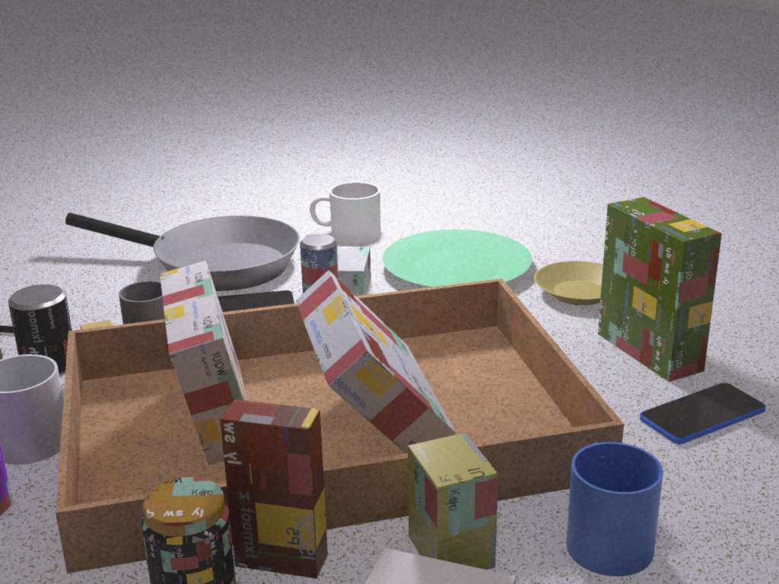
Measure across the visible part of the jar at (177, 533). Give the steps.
True size ~ 7.7 cm
Edges: (143, 537), (230, 528)
Apparent size = sqrt((230 - 143)**2 + (537 - 528)**2) = 87 px
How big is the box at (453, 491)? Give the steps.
True size ~ 12.3 cm
Edges: (453, 436), (453, 562)
Apparent size = 562 - 436 = 126 px
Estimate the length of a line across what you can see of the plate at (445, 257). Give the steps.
True size ~ 24.2 cm
Edges: (383, 261), (528, 252)
Apparent size = sqrt((528 - 383)**2 + (261 - 252)**2) = 145 px
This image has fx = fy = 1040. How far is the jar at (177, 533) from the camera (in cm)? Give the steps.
Depth = focal length * true size / apparent size = 1040 * 7.7 / 87 = 92.0 cm
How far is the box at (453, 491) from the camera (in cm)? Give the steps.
Depth = focal length * true size / apparent size = 1040 * 12.3 / 126 = 101.5 cm
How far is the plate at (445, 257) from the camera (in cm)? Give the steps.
Depth = focal length * true size / apparent size = 1040 * 24.2 / 145 = 173.6 cm
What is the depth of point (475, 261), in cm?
172.3
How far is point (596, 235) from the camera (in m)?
1.829
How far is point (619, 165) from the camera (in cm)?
217.4
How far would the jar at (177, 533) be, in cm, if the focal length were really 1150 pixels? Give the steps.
Depth = focal length * true size / apparent size = 1150 * 7.7 / 87 = 101.8 cm
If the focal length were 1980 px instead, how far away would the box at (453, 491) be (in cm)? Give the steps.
Depth = focal length * true size / apparent size = 1980 * 12.3 / 126 = 193.3 cm
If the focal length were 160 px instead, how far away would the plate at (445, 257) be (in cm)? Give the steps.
Depth = focal length * true size / apparent size = 160 * 24.2 / 145 = 26.7 cm
